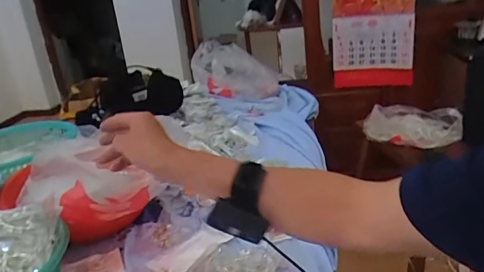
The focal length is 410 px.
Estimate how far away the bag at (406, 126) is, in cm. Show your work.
Edges: (362, 124), (462, 130)
Real size ~ 38.0 cm
Size in pixels = sqrt((462 - 362)**2 + (130 - 124)**2) = 100 px
Depth = focal length * real size / size in pixels = 410 * 38.0 / 100 = 155.8 cm
